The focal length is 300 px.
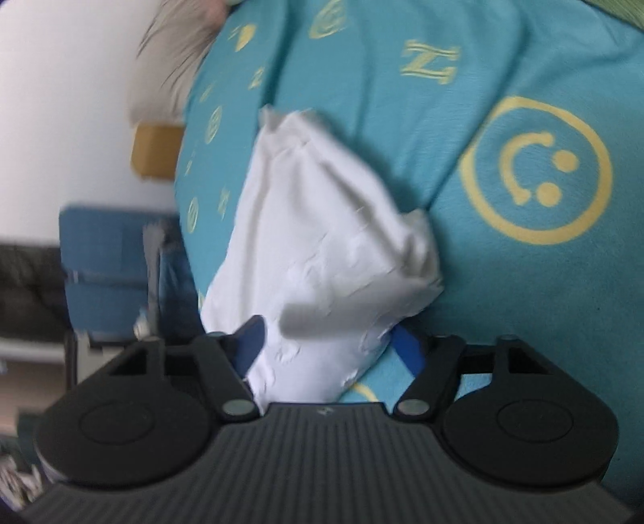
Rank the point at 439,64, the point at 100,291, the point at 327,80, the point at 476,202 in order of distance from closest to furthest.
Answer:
the point at 476,202, the point at 439,64, the point at 327,80, the point at 100,291

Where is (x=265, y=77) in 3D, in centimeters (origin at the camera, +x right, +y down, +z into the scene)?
(-8.6, -23.7, 35.7)

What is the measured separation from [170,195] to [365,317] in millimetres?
1301

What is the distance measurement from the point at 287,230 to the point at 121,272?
4.632 ft

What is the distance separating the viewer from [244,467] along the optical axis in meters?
0.039

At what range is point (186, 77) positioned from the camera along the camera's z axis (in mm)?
713

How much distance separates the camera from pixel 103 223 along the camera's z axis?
3.435 feet

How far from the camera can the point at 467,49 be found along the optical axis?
0.141m

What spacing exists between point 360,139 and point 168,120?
2.926ft

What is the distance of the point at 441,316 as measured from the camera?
144mm

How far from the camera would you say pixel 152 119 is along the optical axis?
815 millimetres

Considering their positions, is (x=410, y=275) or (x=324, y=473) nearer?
(x=324, y=473)

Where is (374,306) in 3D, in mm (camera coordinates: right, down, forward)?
(20, 24, 125)

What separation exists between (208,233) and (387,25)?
41.9cm

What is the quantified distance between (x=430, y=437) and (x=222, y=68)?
2.437ft

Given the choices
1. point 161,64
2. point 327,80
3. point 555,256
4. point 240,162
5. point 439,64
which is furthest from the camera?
point 161,64

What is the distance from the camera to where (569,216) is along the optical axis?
98 millimetres

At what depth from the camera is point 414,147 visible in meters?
0.161

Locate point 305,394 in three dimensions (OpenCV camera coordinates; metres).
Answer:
(-0.012, 0.079, 0.150)

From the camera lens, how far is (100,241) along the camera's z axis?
1.068 meters

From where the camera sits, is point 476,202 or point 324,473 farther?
point 476,202

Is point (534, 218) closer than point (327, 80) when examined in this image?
Yes

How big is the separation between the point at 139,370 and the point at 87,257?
145.2 centimetres
